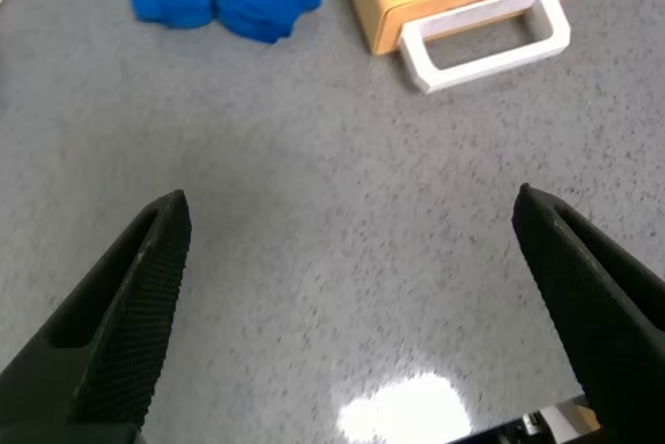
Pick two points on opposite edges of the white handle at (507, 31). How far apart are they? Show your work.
Real span ≈ 15.0 cm
Edges: (405, 61), (564, 16)
Span in pixels = √((564 - 405)² + (61 - 16)²) = 165 px
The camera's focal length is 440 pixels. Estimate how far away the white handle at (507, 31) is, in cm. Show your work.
Distance = focal length × real span / span in pixels = 440 × 15.0 / 165 = 40.0 cm
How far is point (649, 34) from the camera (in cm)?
43.5
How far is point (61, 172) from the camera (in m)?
0.402
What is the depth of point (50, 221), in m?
0.395
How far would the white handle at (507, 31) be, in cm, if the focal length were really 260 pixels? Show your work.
Distance = focal length × real span / span in pixels = 260 × 15.0 / 165 = 23.6 cm
